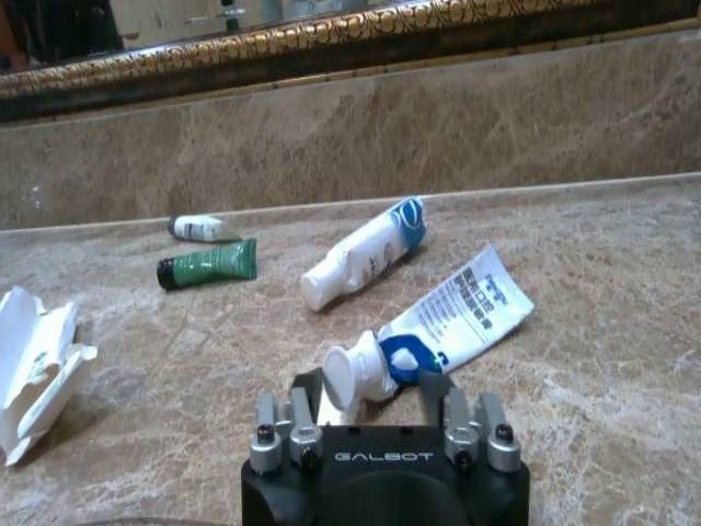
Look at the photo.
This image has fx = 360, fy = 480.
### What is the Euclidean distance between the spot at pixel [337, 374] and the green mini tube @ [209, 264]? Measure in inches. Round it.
8 in

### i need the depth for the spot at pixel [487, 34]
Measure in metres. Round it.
0.41 m

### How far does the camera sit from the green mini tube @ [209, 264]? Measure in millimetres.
369 mm

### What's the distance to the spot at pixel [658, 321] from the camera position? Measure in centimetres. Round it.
25 cm

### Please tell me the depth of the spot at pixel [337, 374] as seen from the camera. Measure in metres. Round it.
0.21 m

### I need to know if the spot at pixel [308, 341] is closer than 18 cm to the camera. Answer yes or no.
no

